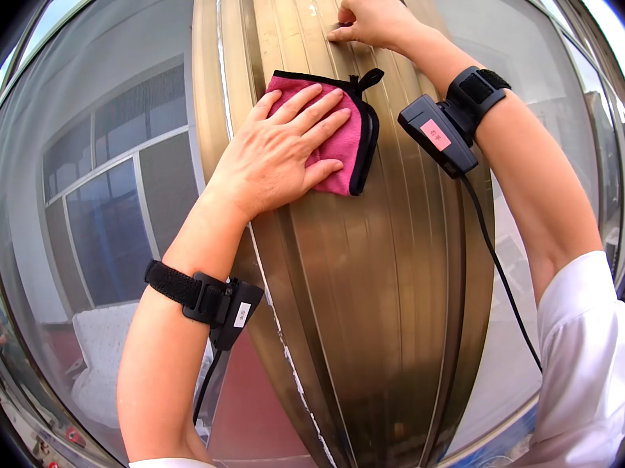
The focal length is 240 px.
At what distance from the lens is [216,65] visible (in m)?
0.21

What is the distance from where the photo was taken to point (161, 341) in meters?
0.12

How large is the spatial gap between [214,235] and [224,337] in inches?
3.67

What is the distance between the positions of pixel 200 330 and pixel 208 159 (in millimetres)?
165

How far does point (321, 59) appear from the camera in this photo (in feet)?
0.78

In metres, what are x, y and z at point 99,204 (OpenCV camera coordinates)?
(-1.795, -0.257, 1.419)

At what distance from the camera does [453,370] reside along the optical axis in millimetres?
318

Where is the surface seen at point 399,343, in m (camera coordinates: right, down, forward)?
(0.237, 0.302, 0.582)

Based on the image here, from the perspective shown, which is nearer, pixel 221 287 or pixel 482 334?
pixel 221 287

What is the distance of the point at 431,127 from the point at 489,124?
0.05 m

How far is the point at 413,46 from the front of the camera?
142 mm

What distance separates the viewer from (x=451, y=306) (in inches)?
12.29

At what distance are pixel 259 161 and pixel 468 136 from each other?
0.584 feet

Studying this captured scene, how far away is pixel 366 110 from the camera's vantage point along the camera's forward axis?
23.2cm

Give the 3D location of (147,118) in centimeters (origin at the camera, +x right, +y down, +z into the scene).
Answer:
(-222.9, -155.0, 238.2)

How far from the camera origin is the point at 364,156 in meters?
0.25

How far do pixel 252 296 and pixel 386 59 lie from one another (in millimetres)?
327

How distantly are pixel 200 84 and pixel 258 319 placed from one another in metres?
0.28

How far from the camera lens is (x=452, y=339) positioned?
32.0 centimetres
